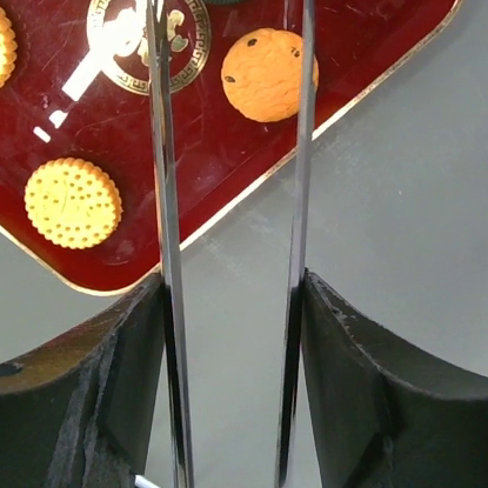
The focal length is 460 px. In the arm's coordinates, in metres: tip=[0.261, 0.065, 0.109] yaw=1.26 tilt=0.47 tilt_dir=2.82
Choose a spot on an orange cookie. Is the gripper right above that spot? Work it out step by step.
Orange cookie: pixel (261, 69)
Where the gripper would land: (233, 199)
Error right in the picture: about 0.012 m
Error up in the picture: about 0.058 m
Picture right, in the arm's axes = (cos(yaw), sin(yaw)) = (cos(1.26), sin(1.26)) = (0.306, 0.952)
Picture up, in the arm's axes = (-sin(yaw), cos(yaw)) = (-0.952, 0.306)
Move = error right * picture right + error up * picture up = 0.012 * (0.306, 0.952) + 0.058 * (-0.952, 0.306) = (-0.052, 0.029) m
Goal = tip + move = (0.261, 0.065) + (-0.052, 0.029) = (0.209, 0.094) m
Distance to move = sqrt((-0.052)^2 + 0.029^2) = 0.060 m
Lined up (within 0.02 m)? 0.060 >= 0.02, so no
